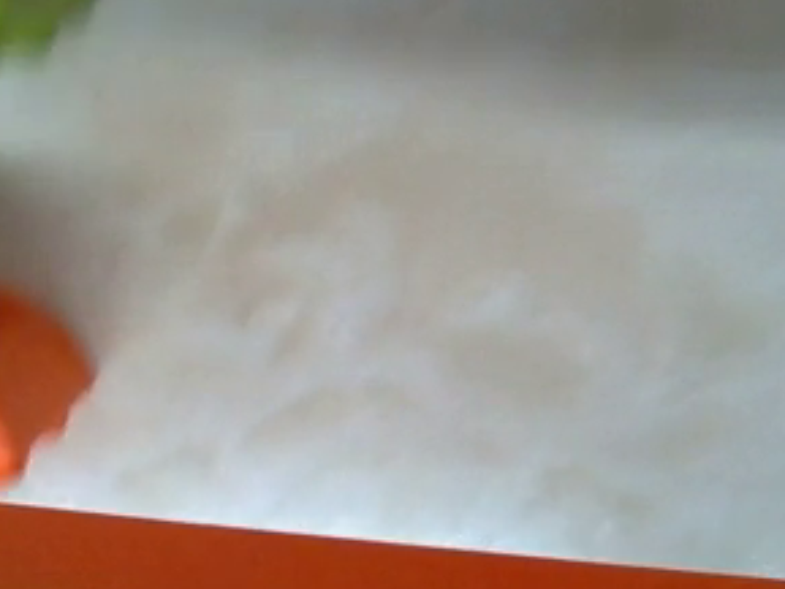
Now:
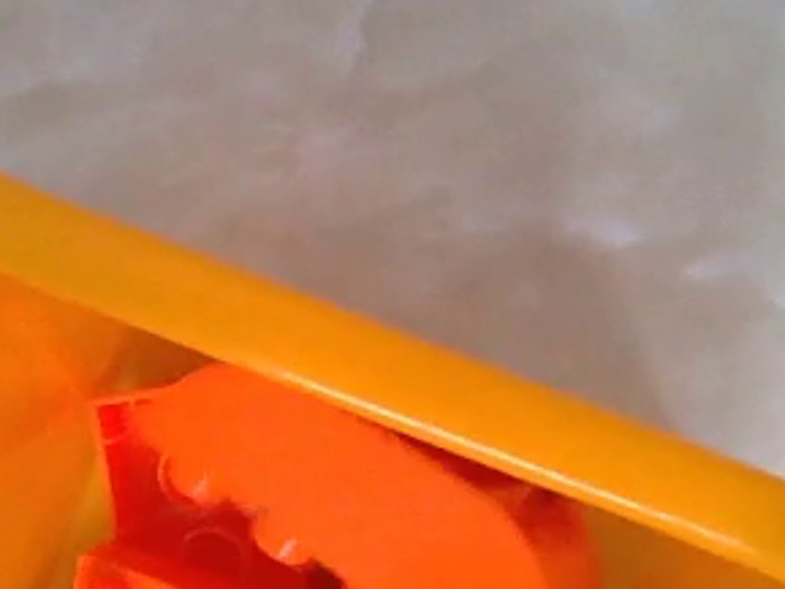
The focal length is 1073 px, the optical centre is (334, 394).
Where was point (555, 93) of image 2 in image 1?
out of view
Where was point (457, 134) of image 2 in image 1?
out of view
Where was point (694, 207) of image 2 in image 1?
out of view
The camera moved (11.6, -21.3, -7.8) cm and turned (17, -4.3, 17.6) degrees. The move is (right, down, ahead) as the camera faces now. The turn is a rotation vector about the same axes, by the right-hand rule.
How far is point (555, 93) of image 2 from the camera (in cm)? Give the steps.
Match in image 1: out of view, so can't triangulate
Depth by eye: about 18.4 cm
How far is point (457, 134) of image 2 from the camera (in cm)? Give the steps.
Match in image 1: out of view, so can't triangulate
Depth by eye: about 18.7 cm
